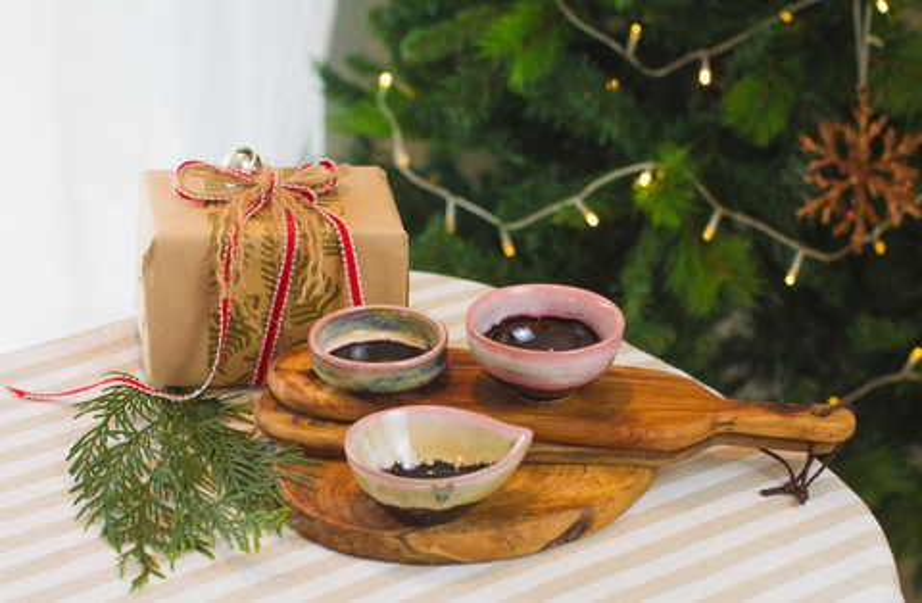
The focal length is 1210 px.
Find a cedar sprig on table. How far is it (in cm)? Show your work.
Position in the image: (175, 477)
Endpoints: (68, 459), (306, 481)
Span in pixels = sqrt((306 - 68)**2 + (481 - 459)**2) = 239 px
True span ~ 14.1 cm
Depth = focal length * true span / span in pixels = 1210 * 14.1 / 239 = 71.4 cm
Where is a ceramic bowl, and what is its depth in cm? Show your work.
Position in the image: (429, 448)
Endpoints: (350, 463), (523, 456)
Span in pixels = sqrt((523 - 350)**2 + (463 - 456)**2) = 173 px
True span ~ 9.8 cm
Depth = focal length * true span / span in pixels = 1210 * 9.8 / 173 = 68.5 cm
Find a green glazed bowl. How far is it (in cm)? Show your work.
Position in the image: (377, 333)
Endpoints: (308, 348), (446, 346)
Span in pixels = sqrt((446 - 308)**2 + (348 - 346)**2) = 138 px
True span ~ 8.7 cm
Depth = focal length * true span / span in pixels = 1210 * 8.7 / 138 = 76.3 cm
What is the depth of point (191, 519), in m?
0.681
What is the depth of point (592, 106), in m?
1.040
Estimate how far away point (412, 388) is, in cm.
73.5
